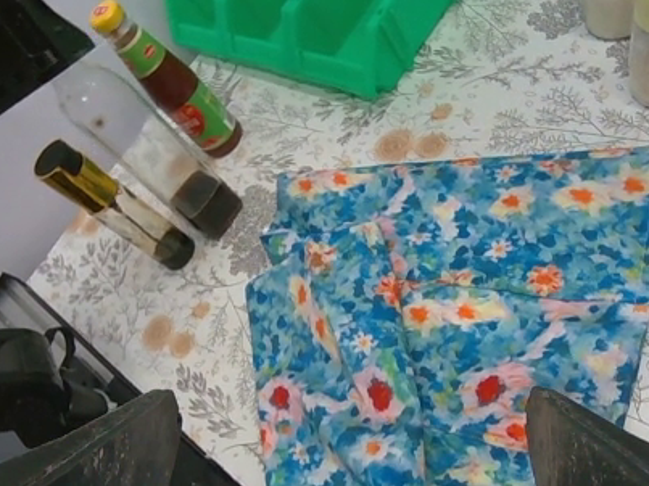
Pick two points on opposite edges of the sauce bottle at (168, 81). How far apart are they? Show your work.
Real size ~ 19.3 cm
Opposite edges: (95, 8), (235, 148)
Size in the image = sqrt((235 - 95)**2 + (148 - 8)**2) = 198 px
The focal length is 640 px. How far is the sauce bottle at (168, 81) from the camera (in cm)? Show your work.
Depth = focal length * real size / size in the image = 640 * 19.3 / 198 = 62.4 cm
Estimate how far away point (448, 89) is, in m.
0.608
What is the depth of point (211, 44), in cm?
76.3
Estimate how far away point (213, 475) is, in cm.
55.1
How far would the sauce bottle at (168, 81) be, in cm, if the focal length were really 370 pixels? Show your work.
Depth = focal length * real size / size in the image = 370 * 19.3 / 198 = 36.1 cm
